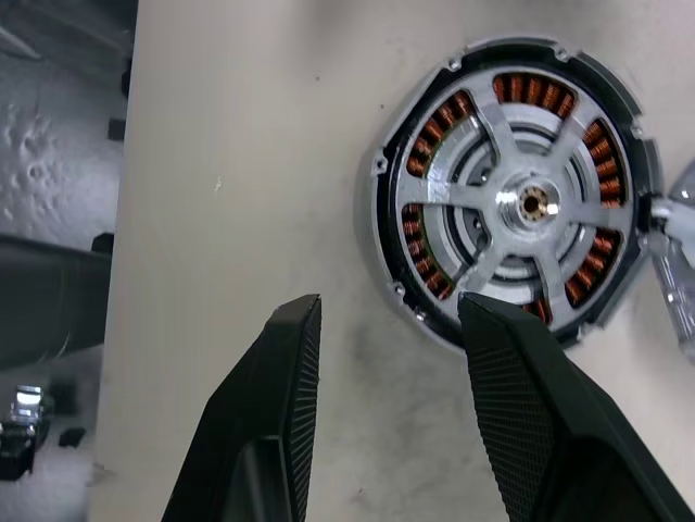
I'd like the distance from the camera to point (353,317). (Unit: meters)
About 0.146 m
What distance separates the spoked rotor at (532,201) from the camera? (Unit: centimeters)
About 12.7 cm
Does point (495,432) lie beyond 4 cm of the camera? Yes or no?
Yes
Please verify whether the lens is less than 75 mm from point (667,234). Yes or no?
No
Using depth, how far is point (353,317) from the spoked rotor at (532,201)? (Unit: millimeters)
About 67 mm
